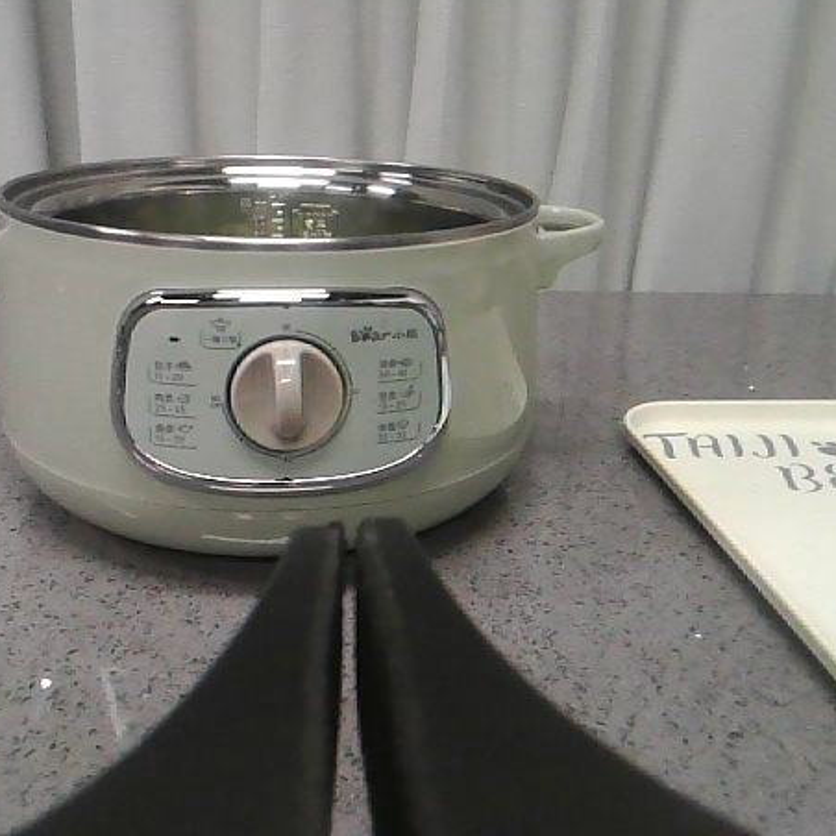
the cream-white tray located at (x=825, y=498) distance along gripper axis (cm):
27
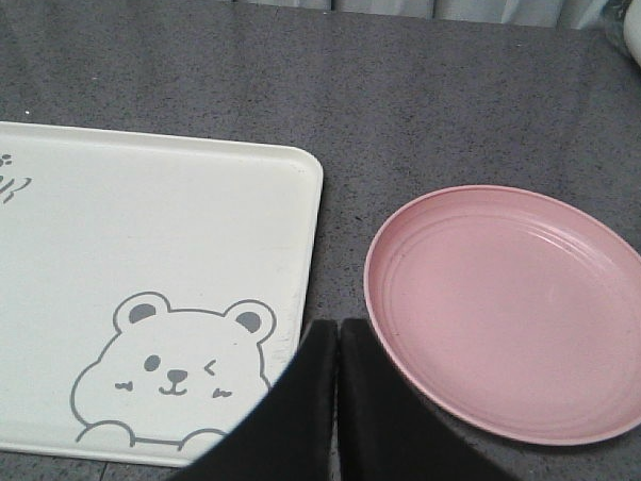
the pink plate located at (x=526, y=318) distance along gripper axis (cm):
21
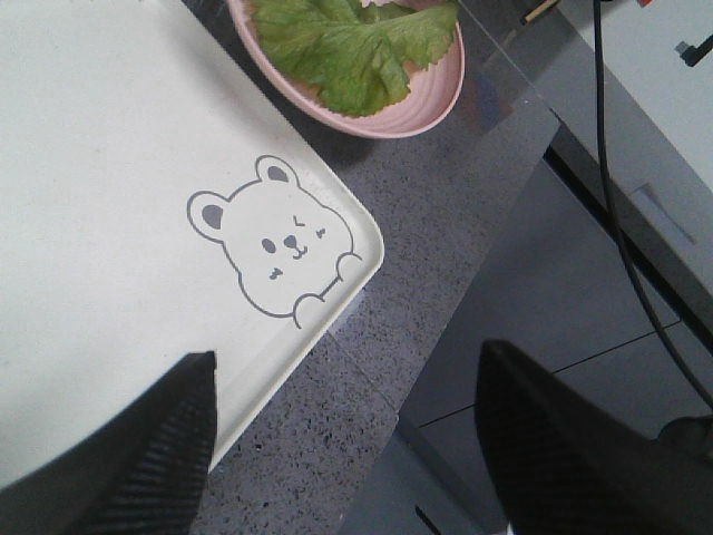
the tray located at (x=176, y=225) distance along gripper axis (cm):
18
